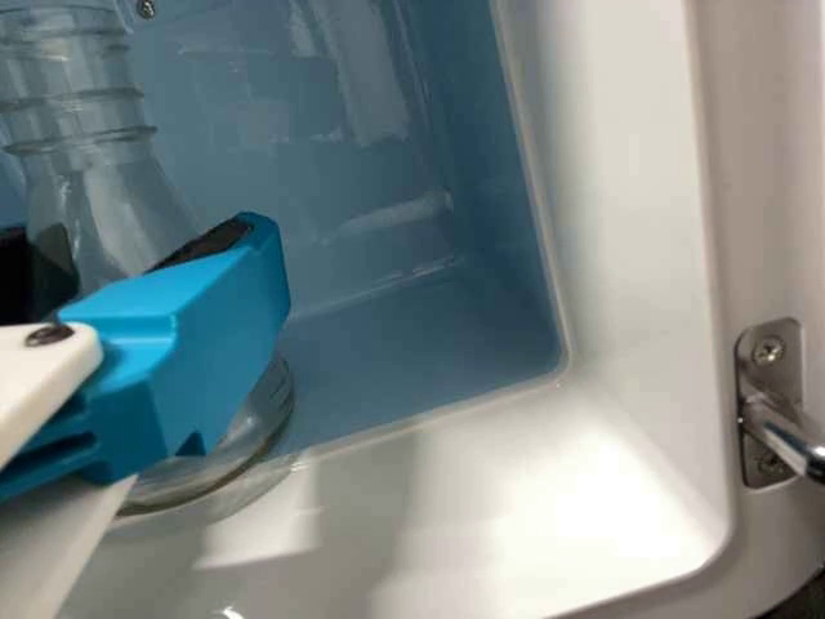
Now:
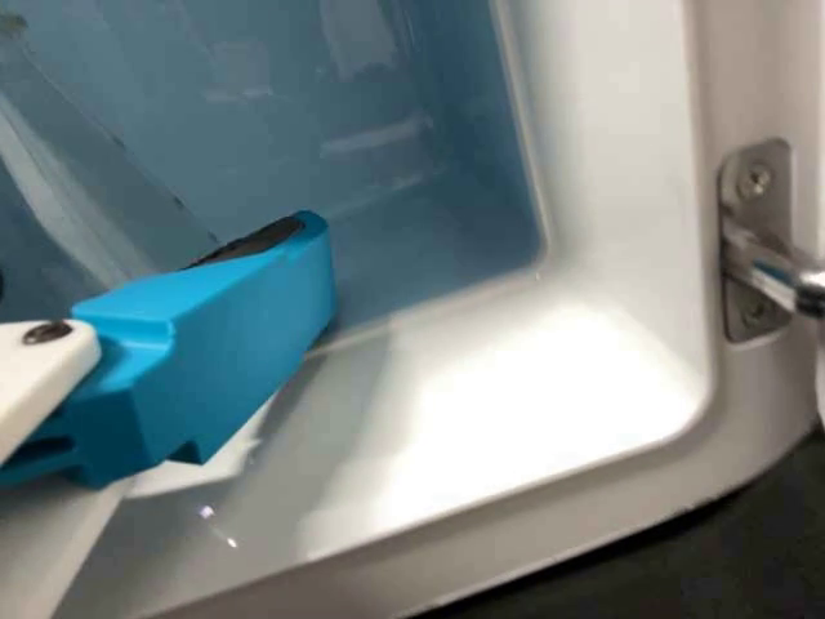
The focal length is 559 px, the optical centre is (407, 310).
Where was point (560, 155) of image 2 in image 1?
[581, 274]
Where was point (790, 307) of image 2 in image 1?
[802, 474]
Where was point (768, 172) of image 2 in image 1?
[780, 343]
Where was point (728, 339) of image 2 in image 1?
[746, 484]
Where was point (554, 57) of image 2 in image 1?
[577, 192]
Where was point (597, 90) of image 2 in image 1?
[617, 234]
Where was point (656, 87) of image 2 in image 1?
[674, 254]
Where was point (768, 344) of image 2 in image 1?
[782, 490]
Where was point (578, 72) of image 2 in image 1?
[599, 213]
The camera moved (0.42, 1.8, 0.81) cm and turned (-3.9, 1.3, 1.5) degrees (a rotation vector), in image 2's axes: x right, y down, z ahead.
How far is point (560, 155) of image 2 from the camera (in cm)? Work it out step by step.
In image 1: (581, 274)
Lens distortion: small
Corrected for the turn = (581, 274) rotated by (3.9, -1.3, -1.5) degrees = (567, 232)
Parallax in y = 232 - 155 = 77 px
Pixels from centre = 232 - 310 = -78 px
Depth = (focal length * move down - pixels from centre * move ahead) / parallax = (559 * 1.8 - (-78) * 0.81) / 77 = (1006.2 - (-63.18)) / 77 = 1069.38 / 77 = 13.9 cm
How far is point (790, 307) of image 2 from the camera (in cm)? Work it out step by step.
In image 1: (802, 474)
Lens distortion: small
Corrected for the turn = (802, 474) rotated by (3.9, -1.3, -1.5) degrees = (780, 421)
Parallax in y = 421 - 307 = 114 px
Pixels from centre = 421 - 310 = 111 px
Depth = (focal length * move down - pixels from centre * move ahead) / parallax = (559 * 1.8 - 111 * 0.81) / 114 = (1006.2 - 89.91) / 114 = 916.29 / 114 = 8.0 cm
